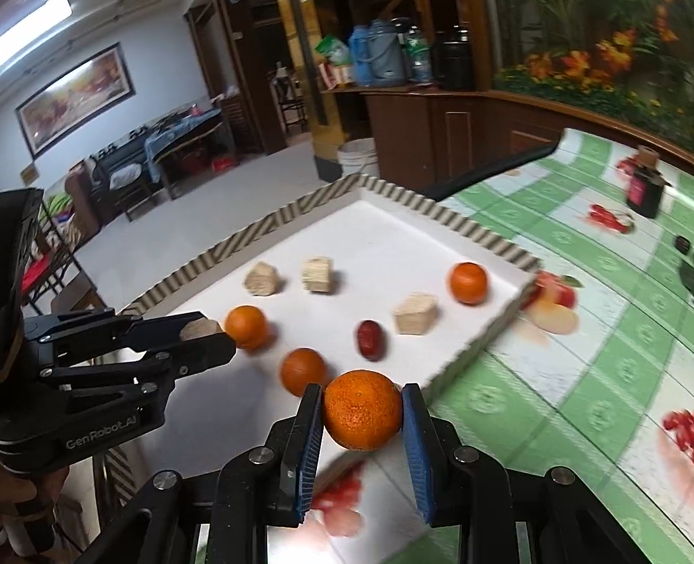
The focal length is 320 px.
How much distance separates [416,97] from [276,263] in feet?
4.18

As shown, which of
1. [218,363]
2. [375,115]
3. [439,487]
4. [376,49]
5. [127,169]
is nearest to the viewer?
[439,487]

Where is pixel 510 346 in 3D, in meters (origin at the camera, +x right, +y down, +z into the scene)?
(0.116, 0.044, 0.205)

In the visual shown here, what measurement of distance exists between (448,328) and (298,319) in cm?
11.5

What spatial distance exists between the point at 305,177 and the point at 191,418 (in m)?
2.60

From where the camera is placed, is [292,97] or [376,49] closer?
[376,49]

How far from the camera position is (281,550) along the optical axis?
129 millimetres

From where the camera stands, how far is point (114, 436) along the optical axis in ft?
0.29

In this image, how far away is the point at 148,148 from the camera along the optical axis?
2.84 m

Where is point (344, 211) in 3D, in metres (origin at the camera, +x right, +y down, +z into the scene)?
(-0.003, -0.078, 0.354)

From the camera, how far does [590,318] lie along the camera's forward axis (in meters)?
0.20

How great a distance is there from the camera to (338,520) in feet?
0.46

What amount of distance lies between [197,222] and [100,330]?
2.61m

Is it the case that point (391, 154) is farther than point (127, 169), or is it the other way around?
point (127, 169)

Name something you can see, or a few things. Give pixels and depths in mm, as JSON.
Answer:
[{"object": "green checked tablecloth", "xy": [589, 359], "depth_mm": 179}]

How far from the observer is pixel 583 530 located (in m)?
0.04

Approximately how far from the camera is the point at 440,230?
28.7 cm

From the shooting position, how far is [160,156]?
2.91 m
